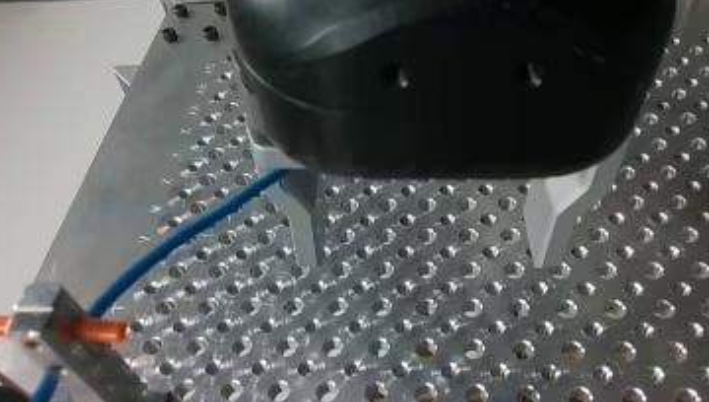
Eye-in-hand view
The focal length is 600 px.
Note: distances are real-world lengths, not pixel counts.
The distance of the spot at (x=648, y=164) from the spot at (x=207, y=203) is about 23 cm.
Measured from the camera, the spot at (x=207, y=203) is 33 cm away.
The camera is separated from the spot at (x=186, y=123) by 37 cm.
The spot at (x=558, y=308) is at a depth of 26 cm.
